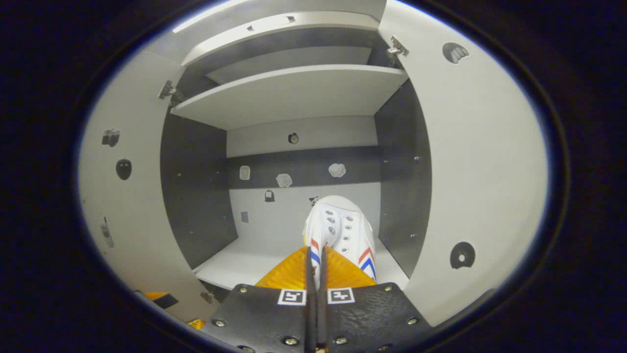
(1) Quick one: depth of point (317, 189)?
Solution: Approx. 0.467 metres.
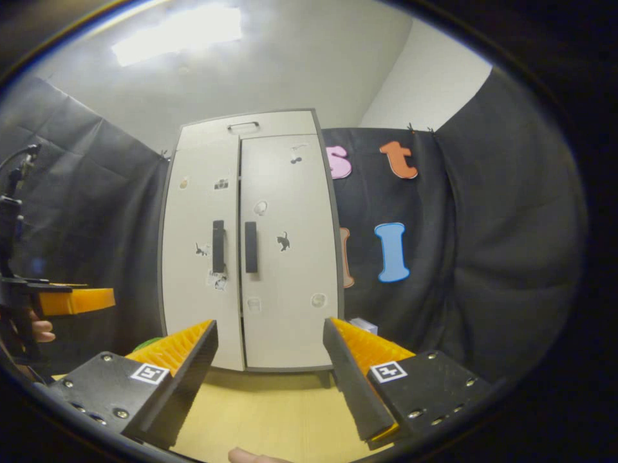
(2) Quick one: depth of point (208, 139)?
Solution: Approx. 0.601 metres.
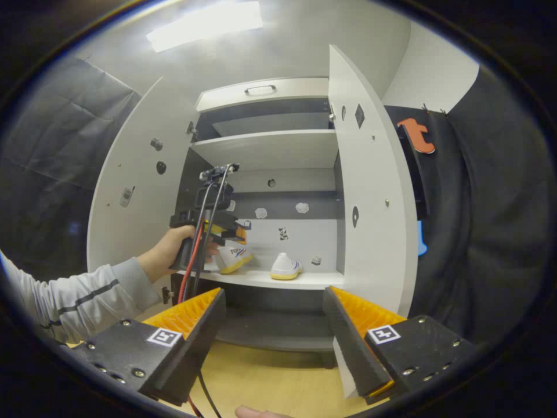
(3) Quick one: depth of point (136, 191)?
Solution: Approx. 0.332 metres.
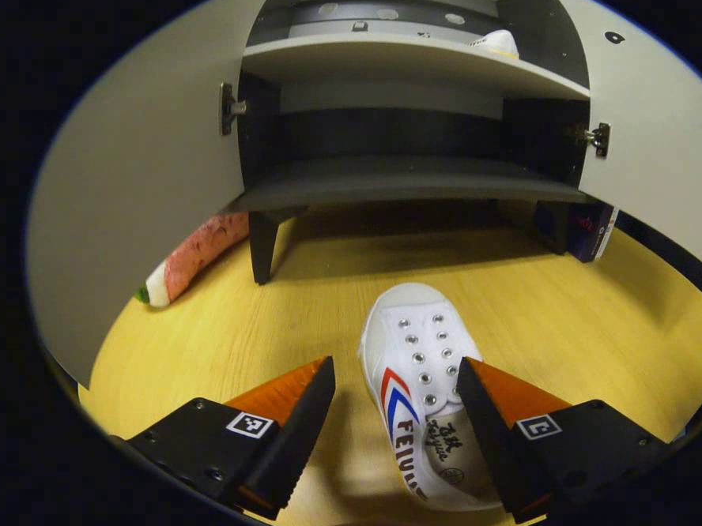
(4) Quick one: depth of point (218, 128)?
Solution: Approx. 0.158 metres.
